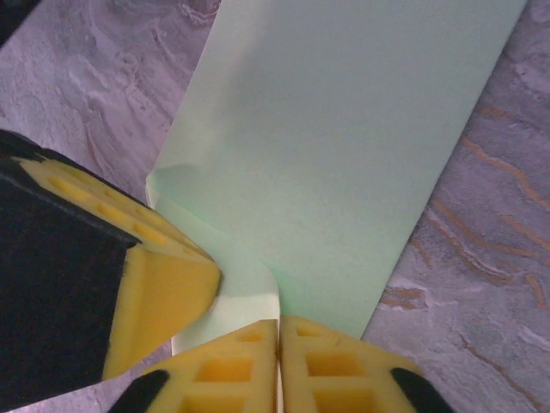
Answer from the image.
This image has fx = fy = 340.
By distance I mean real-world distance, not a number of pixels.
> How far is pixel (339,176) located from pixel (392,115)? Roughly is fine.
That's roughly 1 in.
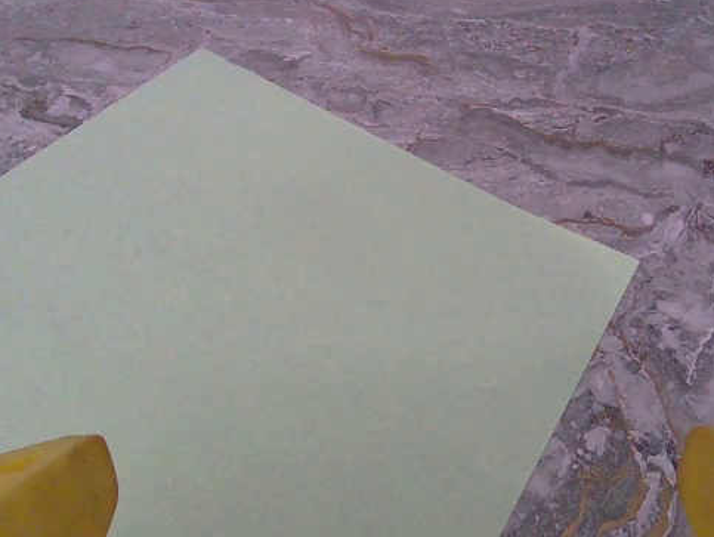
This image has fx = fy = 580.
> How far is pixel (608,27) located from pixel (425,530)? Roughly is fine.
That's roughly 10 in.
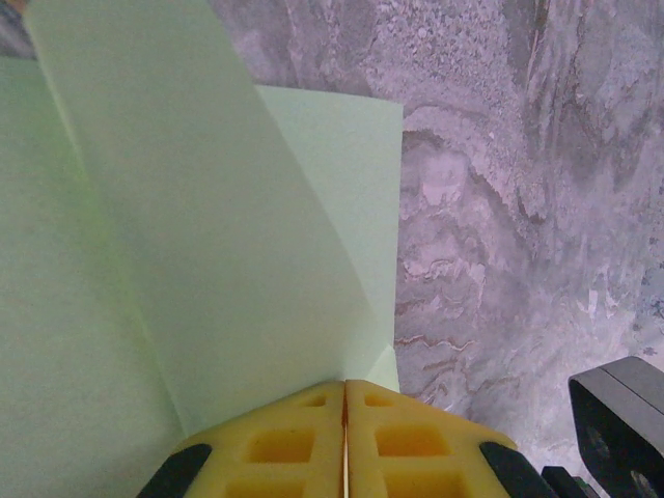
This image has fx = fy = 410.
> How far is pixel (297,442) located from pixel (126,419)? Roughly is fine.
That's roughly 1 in.
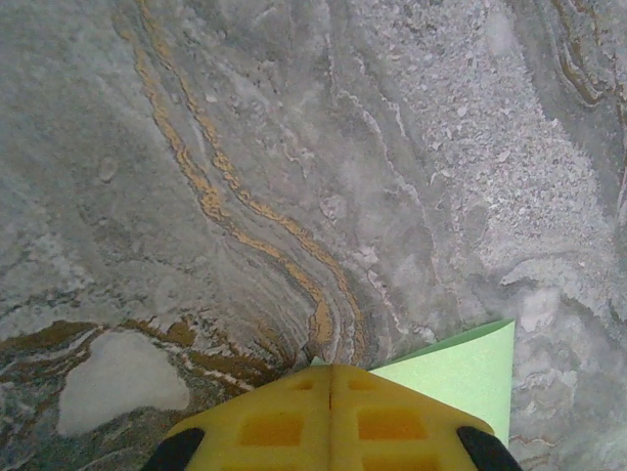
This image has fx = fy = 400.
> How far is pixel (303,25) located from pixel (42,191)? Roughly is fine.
That's roughly 2 in.
